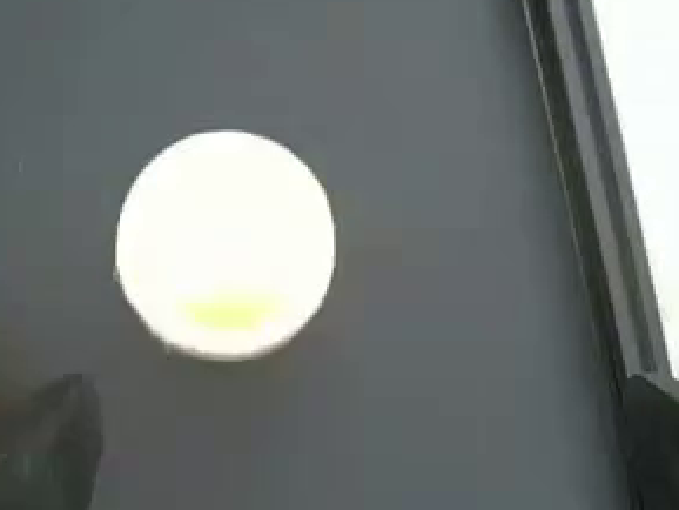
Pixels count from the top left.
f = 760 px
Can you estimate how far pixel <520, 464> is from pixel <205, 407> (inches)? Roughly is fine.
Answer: 5 in
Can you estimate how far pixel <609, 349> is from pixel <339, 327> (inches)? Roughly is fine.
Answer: 5 in
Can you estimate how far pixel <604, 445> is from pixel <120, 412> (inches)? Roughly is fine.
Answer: 8 in
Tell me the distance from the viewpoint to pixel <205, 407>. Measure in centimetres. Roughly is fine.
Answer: 30 cm
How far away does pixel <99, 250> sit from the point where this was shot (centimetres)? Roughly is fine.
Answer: 30 cm
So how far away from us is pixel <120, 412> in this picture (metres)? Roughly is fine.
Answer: 0.30 m
